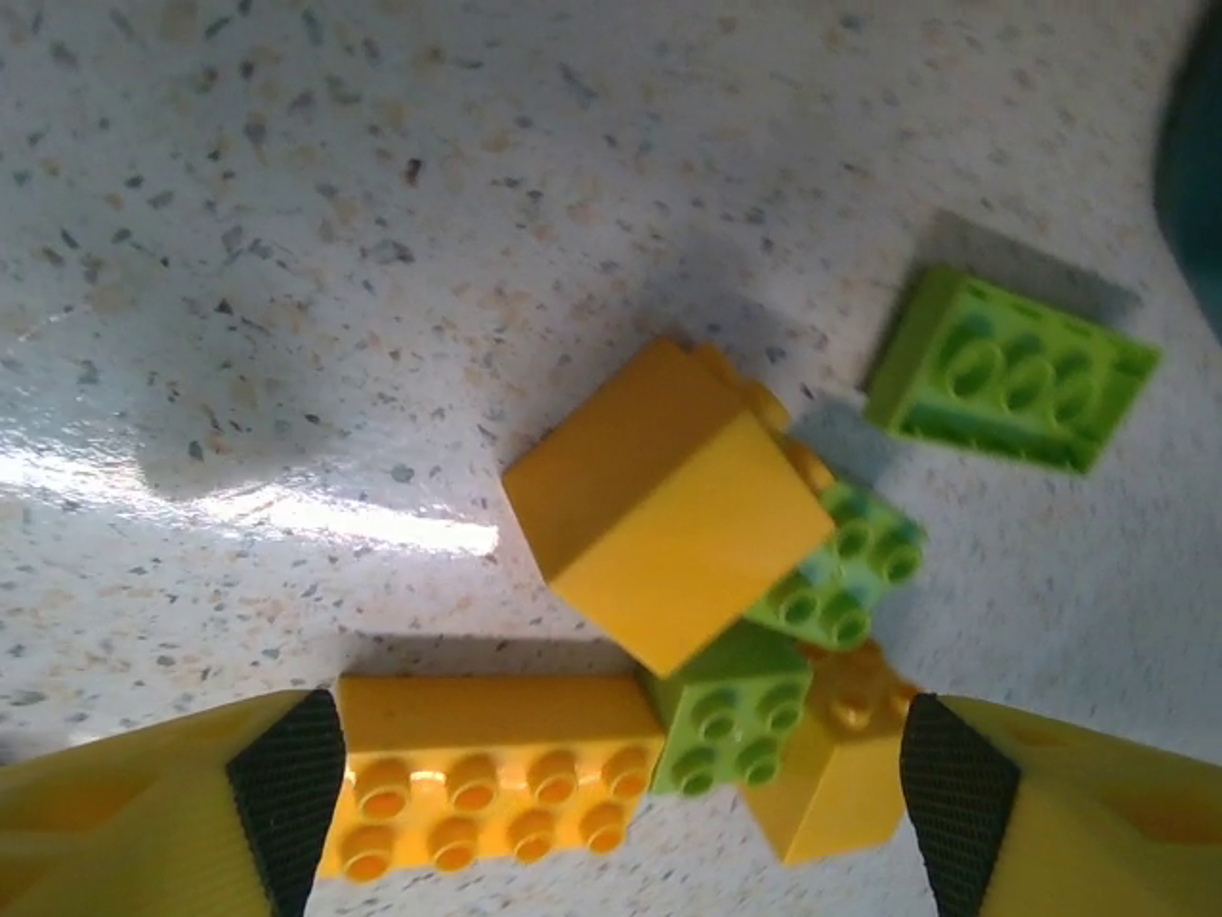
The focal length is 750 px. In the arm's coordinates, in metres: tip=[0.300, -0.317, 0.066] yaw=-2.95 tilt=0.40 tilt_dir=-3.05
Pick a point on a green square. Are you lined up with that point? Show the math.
Green square: pixel (736, 703)
Where the gripper would land: (566, 622)
Gap right in the image ≈ 0.038 m
Gap up in the image ≈ -0.044 m
Image right, in the arm's axes = (cos(yaw), sin(yaw)) = (cos(-2.95), sin(-2.95)) = (-0.982, -0.190)
Image up, in the arm's axes = (-sin(yaw), cos(yaw)) = (0.190, -0.982)
Move = gap right × image right + gap up × image up = 0.038 × (-0.982, -0.190) + (-0.044) × (0.190, -0.982) = (-0.046, 0.036) m
New position = tip + move = (0.300, -0.317) + (-0.046, 0.036) = (0.254, -0.281) m
Distance to move = √((-0.046)² + 0.036²) = 0.058 m
Lined up (within 0.02 m)? 0.058 ≥ 0.02, so no
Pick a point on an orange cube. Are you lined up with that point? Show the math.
Orange cube: pixel (659, 501)
Where the gripper would land: (566, 622)
Gap right in the image ≈ 0.015 m
Gap up in the image ≈ 0.018 m
Image right, in the arm's axes = (cos(yaw), sin(yaw)) = (cos(-2.95), sin(-2.95)) = (-0.982, -0.190)
Image up, in the arm's axes = (-sin(yaw), cos(yaw)) = (0.190, -0.982)
Move = gap right × image right + gap up × image up = 0.015 × (-0.982, -0.190) + 0.018 × (0.190, -0.982) = (-0.011, -0.021) m
New position = tip + move = (0.300, -0.317) + (-0.011, -0.021) = (0.289, -0.338) m
Distance to move = √((-0.011)² + (-0.021)²) = 0.024 m
Lined up (within 0.02 m)? 0.024 ≥ 0.02, so no
